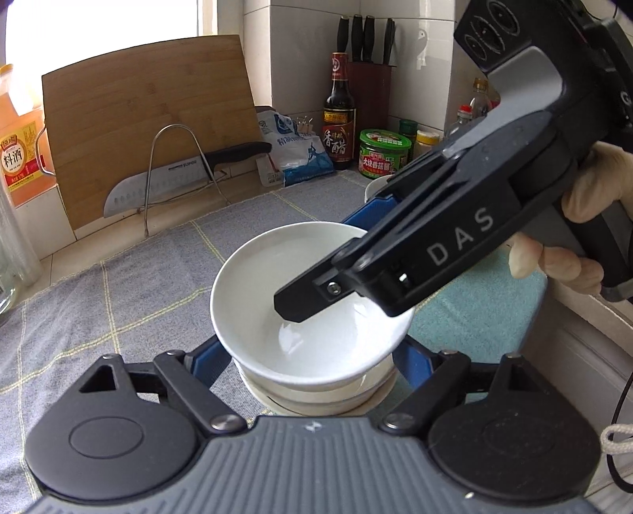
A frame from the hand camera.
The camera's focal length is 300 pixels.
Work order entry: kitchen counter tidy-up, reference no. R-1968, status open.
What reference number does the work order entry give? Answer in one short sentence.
The reference number is R-1968.
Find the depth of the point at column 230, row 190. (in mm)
Roughly 515 mm.
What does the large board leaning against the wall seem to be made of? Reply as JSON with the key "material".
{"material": "wood"}
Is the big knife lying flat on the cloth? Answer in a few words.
No, it's in a wire stand.
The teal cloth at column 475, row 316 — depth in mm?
Roughly 282 mm.
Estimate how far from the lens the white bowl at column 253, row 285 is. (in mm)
Roughly 173 mm.
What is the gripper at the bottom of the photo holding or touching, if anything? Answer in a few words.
a white bowl
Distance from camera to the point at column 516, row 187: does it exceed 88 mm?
No.
